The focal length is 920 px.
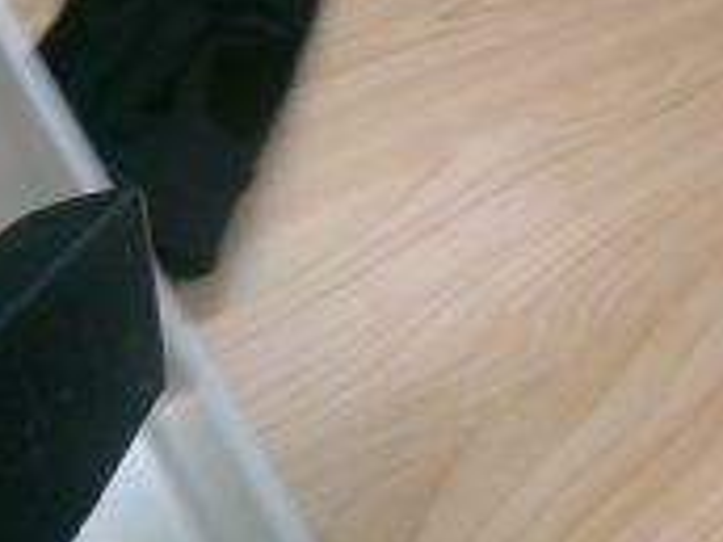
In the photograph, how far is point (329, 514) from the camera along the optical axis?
0.28 metres

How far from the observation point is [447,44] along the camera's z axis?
0.38 m

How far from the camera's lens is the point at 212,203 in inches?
12.09

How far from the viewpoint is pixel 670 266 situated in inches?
13.30

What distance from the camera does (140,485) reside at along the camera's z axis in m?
0.28

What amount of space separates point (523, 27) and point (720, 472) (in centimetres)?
20.6

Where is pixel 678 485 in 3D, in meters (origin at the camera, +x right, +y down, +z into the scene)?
(0.107, 0.072, 0.296)

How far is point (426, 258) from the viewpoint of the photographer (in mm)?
332

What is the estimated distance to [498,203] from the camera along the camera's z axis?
34.6 centimetres

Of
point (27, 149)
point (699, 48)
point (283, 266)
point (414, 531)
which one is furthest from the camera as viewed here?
point (699, 48)

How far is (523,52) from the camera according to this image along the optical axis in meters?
0.39

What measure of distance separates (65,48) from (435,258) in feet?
0.52

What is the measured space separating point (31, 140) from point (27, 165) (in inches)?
1.38

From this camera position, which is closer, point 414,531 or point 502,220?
point 414,531

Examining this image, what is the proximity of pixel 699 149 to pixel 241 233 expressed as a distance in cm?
19.1

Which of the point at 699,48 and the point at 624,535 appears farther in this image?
the point at 699,48

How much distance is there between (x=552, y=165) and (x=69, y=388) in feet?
0.97

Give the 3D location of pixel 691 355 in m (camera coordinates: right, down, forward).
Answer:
(0.120, 0.031, 0.321)

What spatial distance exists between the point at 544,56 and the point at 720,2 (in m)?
0.10

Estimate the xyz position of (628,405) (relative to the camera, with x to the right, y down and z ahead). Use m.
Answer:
(0.093, 0.047, 0.309)

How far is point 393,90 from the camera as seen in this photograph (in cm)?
36.9

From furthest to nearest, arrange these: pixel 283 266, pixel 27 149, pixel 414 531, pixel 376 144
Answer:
pixel 376 144 → pixel 283 266 → pixel 414 531 → pixel 27 149

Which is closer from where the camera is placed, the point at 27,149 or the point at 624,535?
the point at 27,149
